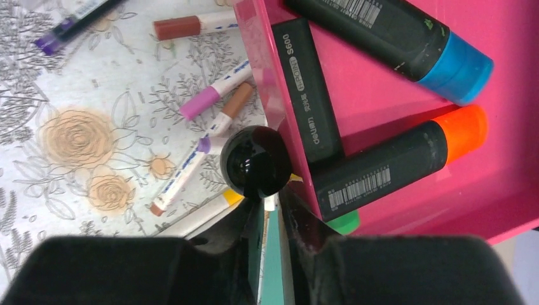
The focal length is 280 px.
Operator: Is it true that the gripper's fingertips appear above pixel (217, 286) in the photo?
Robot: Yep.
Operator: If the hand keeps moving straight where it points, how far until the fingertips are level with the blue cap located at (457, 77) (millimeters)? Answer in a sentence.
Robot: Measured along the approach axis, the fingertips are short of the blue cap located at (457, 77) by 23mm.
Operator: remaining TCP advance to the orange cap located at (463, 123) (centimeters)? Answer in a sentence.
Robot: Projected onto the approach axis, the distance from the fingertips to the orange cap located at (463, 123) comes to 1.5cm.
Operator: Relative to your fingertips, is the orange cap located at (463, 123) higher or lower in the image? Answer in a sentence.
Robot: In the image, the orange cap located at (463, 123) appears higher than the fingertips.
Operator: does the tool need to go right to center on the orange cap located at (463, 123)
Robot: Yep.
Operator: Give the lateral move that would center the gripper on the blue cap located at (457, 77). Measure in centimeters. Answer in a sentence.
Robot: For the fingers to line up with the blue cap located at (457, 77), the hand should shift 8.4cm right.
